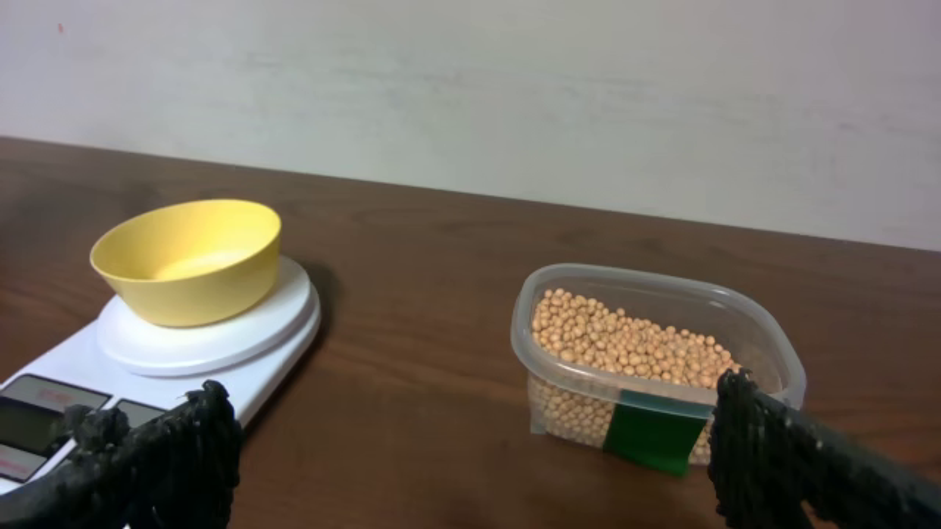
gripper has to go right for the tub near (659, 282)?
A: Yes
B: No
Answer:
A
Camera view: the bowl near (188, 260) left or right of the gripper?
A: left
B: right
Answer:
A
If you want to line up with the beans near (632, 340), is it a left or a right move?
A: left
B: right
Answer:
B
Determine if the end effector, advanced 0.2 m along its pointing direction, would still be short of the bowl near (188, 260).
A: No
B: Yes
Answer:
B
State the distance between the gripper fingertips and the scale near (265, 375).
A: 0.252 m
B: 0.469 m
Answer:
A
What's the along-axis gap between the gripper tips and the tub near (659, 282)?
A: 0.697 m
B: 0.397 m
C: 0.226 m
D: 1.224 m
Answer:
C
